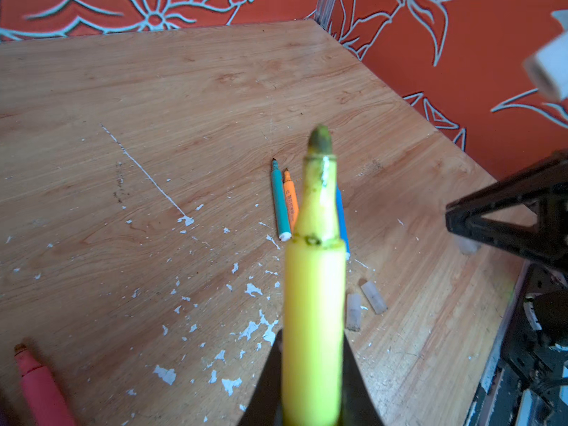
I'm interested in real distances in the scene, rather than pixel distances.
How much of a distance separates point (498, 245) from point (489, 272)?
0.816 feet

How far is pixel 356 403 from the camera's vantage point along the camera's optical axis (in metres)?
0.067

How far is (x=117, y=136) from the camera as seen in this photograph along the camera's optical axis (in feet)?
1.073

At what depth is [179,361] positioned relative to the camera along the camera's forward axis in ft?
0.739

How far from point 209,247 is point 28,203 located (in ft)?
0.591

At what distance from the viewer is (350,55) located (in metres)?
0.593

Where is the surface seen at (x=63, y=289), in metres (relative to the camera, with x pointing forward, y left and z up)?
(0.236, 0.196, -0.064)

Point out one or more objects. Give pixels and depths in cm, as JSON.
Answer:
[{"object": "yellow pen", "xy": [314, 295], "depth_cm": 5.3}]

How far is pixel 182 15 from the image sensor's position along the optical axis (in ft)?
1.616

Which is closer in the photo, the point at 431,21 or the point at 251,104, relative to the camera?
the point at 251,104

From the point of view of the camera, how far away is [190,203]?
30.1cm

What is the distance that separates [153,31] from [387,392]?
2.074 feet

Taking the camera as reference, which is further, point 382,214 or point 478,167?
point 478,167

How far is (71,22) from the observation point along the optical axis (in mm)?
412

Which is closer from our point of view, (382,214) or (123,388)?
(123,388)

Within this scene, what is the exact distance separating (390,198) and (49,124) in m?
0.469

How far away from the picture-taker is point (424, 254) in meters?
0.334

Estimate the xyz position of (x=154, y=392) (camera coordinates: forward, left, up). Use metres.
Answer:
(0.212, 0.105, -0.138)
